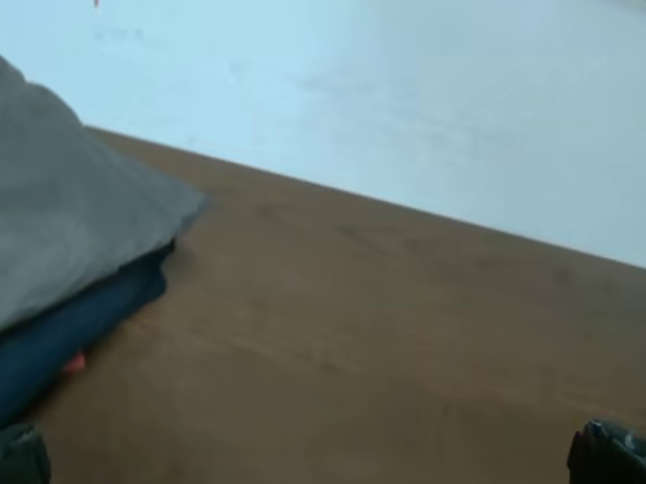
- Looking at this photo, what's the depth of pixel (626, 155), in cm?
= 78.6
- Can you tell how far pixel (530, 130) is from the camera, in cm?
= 76.0
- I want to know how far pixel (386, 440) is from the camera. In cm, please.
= 48.5
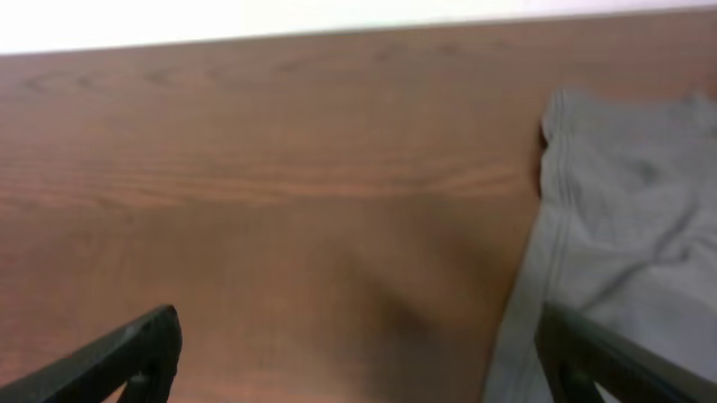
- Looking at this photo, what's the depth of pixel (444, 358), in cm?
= 24.3
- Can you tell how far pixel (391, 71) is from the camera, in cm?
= 47.3
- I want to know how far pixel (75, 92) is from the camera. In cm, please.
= 50.1
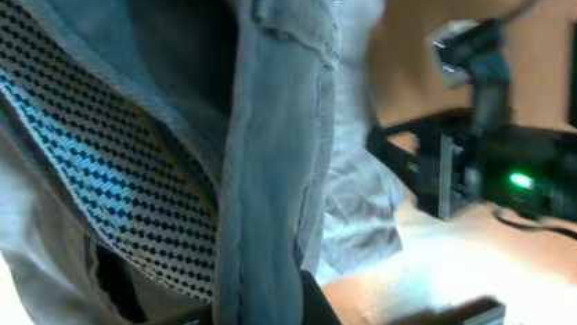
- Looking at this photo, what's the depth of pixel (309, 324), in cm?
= 7.3
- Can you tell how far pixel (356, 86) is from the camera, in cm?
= 41.0
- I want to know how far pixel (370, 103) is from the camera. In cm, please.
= 42.5
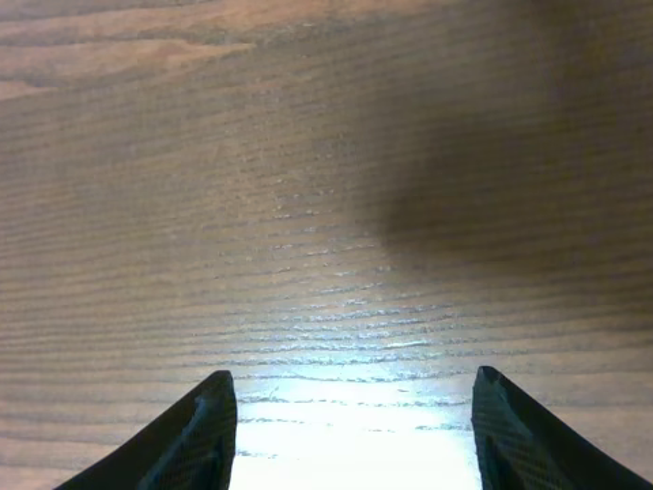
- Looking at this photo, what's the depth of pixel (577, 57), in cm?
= 16.3
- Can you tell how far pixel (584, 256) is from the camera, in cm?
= 16.0
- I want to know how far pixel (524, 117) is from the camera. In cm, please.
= 16.7
